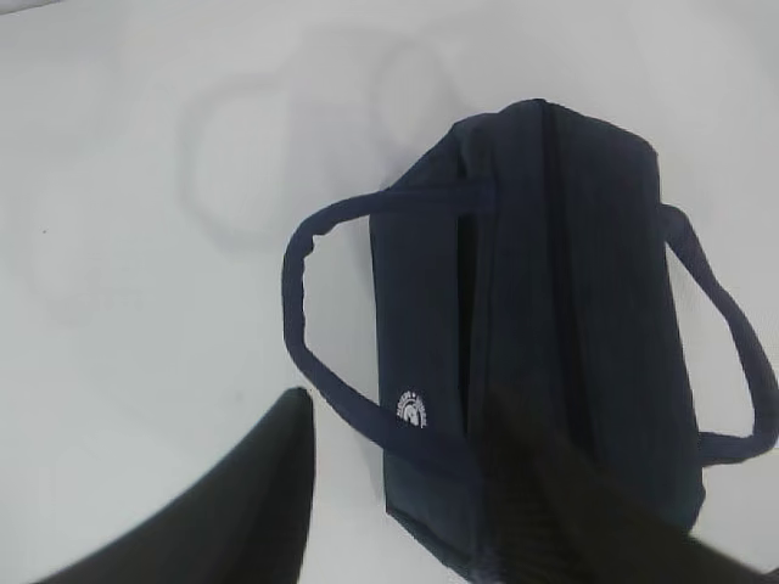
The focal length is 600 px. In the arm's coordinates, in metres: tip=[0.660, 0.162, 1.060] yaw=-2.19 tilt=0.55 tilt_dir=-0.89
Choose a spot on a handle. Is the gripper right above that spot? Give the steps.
Handle: at (767, 422)
Spot straight below the gripper: (324, 393)
Gap right in the image ≈ 0.328 m
Gap up in the image ≈ -0.021 m
Image right, in the arm's axes = (cos(yaw), sin(yaw)) = (cos(-2.19), sin(-2.19)) = (-0.580, -0.814)
Image up, in the arm's axes = (-sin(yaw), cos(yaw)) = (0.814, -0.580)
Move = gap right * image right + gap up * image up = 0.328 * (-0.580, -0.814) + (-0.021) * (0.814, -0.580) = (-0.207, -0.255) m
Goal = tip + move = (0.660, 0.162) + (-0.207, -0.255) = (0.453, -0.093) m
Length of the move = sqrt((-0.207)^2 + (-0.255)^2) = 0.328 m
Lined up (within 0.02 m)? 0.328 >= 0.02, so no
